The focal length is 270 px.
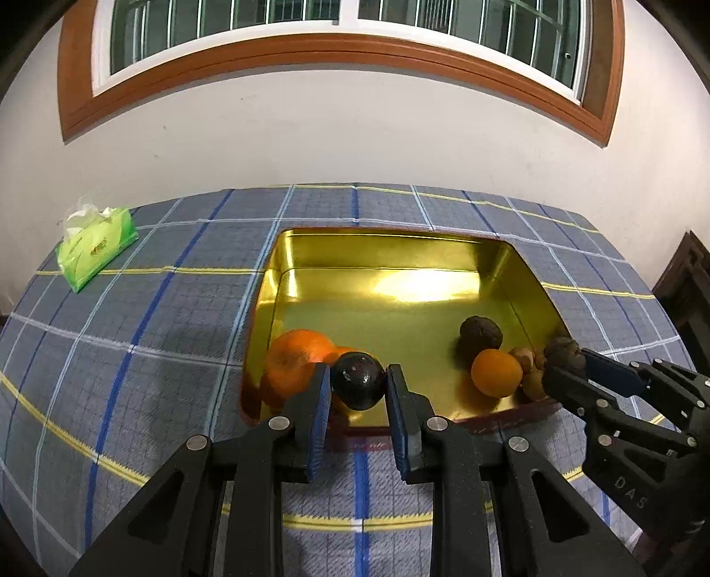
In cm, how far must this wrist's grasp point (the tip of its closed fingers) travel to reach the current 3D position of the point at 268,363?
4.6

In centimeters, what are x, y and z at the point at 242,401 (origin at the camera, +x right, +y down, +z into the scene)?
(-5.9, 5.2, 12.6)

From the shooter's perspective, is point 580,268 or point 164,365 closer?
point 164,365

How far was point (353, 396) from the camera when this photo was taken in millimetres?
109

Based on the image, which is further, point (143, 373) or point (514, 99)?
point (514, 99)

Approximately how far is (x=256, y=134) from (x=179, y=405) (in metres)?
0.519

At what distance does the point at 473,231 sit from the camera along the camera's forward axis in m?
0.361

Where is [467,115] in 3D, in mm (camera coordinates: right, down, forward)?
(243, -404, 458)

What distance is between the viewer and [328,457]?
15.2 cm

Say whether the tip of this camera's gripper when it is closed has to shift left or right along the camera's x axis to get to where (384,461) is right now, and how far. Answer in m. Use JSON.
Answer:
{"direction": "right", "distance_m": 0.019}

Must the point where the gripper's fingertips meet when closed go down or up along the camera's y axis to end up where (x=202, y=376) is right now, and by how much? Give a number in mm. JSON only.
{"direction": "down", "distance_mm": 24}

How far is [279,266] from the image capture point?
0.806 ft

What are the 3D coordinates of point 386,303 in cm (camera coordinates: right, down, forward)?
(2.8, 0.3, 24.7)

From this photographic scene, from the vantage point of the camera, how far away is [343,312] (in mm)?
236

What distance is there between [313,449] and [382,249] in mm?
216

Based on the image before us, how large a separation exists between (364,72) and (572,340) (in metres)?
0.549

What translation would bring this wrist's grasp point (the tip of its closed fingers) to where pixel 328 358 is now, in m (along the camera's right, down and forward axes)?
(-0.014, -0.005, 0.004)

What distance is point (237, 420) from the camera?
0.162 metres

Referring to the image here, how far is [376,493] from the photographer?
0.448 ft

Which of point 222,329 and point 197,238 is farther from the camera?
point 197,238

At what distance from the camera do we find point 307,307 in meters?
0.238

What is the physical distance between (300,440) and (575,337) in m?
0.306

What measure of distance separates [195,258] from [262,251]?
0.279ft

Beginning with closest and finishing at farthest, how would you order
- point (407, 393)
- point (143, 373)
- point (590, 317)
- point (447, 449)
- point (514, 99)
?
point (447, 449), point (407, 393), point (143, 373), point (590, 317), point (514, 99)

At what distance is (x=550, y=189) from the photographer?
0.585m

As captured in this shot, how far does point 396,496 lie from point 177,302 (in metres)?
0.255

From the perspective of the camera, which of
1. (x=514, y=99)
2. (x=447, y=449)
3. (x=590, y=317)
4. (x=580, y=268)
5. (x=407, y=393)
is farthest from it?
(x=514, y=99)
